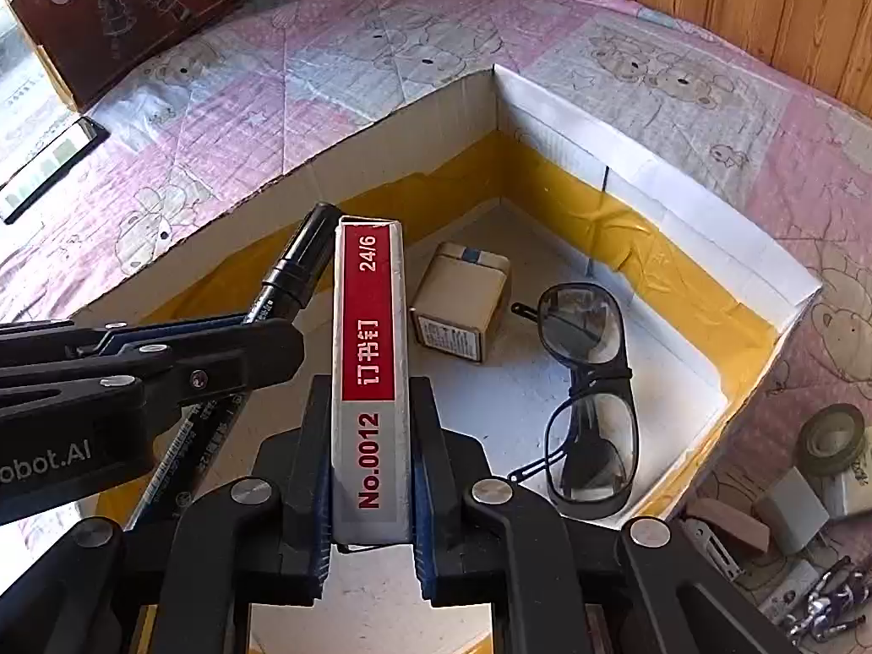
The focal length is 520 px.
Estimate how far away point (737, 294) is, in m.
0.207
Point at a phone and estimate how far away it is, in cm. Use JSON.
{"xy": [48, 171], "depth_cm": 56.3}
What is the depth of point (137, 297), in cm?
24.9
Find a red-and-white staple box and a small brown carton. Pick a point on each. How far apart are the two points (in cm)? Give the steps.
Red-and-white staple box: pixel (371, 352), depth ≈ 9.9 cm
Small brown carton: pixel (462, 302), depth ≈ 28.3 cm
Difference across the image ≈ 5.2 cm
Depth difference = 28.3 − 9.9 = 18.4 cm
Straight-line distance = √(difference across the image² + depth difference²) = √(5.2² + 18.4²) = 19.1 cm
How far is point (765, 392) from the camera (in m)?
0.245
